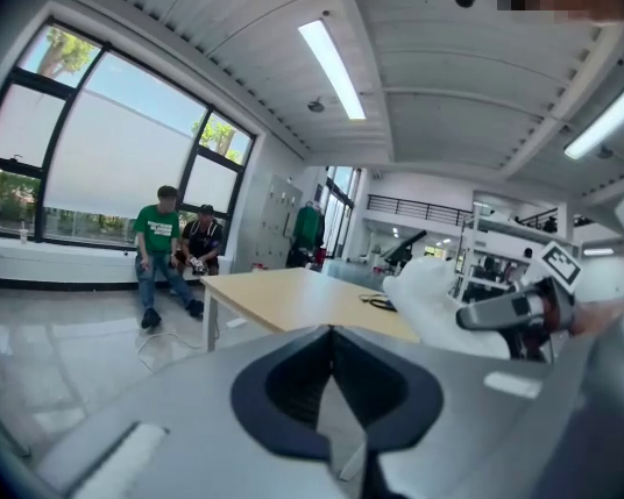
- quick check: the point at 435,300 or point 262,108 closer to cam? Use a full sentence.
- Measured from the camera, the closer of the point at 435,300 and point 262,108 is the point at 435,300.
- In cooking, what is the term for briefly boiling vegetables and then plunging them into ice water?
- Blanching
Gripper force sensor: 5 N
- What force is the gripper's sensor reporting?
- 5 N
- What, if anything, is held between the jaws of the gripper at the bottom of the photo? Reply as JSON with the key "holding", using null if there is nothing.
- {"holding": null}
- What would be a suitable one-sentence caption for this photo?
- Two people sit by large windows in a bright workshop-like room, seen from behind a dark gripper.
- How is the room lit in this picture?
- Daylight from windows and ceiling lights
